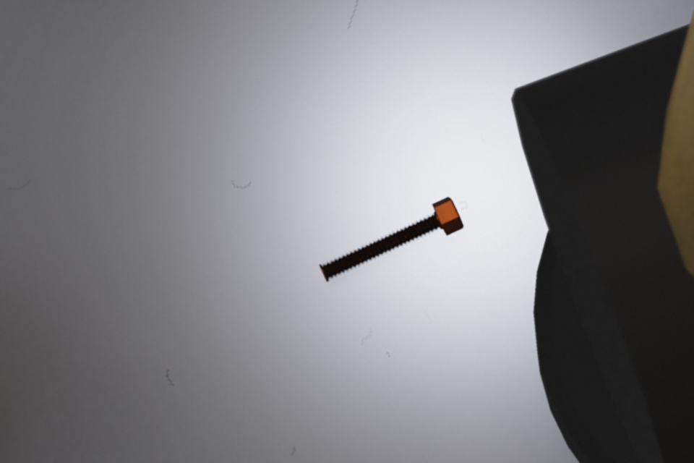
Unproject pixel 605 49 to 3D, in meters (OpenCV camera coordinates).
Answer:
(0.065, -0.045, 0.488)

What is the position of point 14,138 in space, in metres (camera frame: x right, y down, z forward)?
(-0.085, -0.024, 0.501)

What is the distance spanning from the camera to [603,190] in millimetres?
318

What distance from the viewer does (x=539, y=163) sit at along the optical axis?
0.354m

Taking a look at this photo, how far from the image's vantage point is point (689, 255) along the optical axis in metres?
0.305

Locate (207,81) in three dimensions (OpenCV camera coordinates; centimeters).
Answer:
(-3.6, -3.8, 49.9)

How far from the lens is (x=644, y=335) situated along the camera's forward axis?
31.5cm

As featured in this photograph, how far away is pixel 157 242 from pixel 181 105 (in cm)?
3.6

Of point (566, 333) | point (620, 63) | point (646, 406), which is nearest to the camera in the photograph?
point (646, 406)

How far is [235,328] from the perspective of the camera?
0.483 meters

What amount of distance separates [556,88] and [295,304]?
156mm

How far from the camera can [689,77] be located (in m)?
0.252

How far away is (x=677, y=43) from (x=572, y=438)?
4.86 inches

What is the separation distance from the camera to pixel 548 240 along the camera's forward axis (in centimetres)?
44.6

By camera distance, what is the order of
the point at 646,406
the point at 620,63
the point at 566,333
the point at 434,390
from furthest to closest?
the point at 434,390 → the point at 566,333 → the point at 620,63 → the point at 646,406

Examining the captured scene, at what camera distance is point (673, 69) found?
0.331m

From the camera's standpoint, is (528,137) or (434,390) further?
(434,390)

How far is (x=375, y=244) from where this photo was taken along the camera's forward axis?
477 mm

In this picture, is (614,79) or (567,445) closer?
(614,79)

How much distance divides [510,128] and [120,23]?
10.5cm

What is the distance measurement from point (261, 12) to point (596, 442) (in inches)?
5.75

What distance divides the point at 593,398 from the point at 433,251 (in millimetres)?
67
